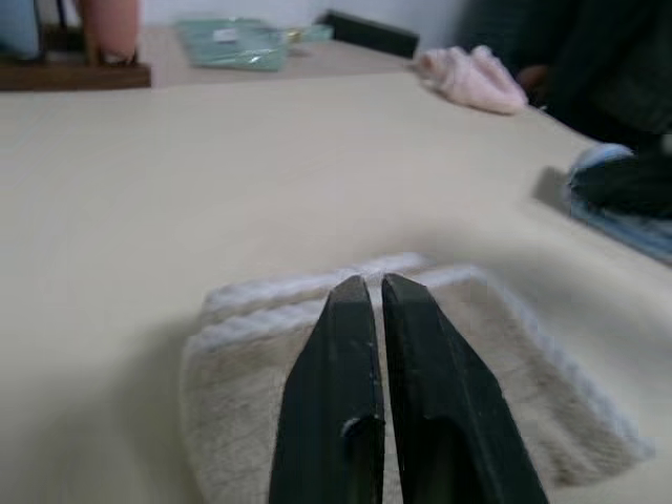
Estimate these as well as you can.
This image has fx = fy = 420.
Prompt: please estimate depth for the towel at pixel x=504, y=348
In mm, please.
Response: 188

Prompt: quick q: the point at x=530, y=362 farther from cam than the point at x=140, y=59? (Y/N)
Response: N

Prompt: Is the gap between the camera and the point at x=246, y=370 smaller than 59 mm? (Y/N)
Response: N

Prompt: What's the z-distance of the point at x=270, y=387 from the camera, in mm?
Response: 143

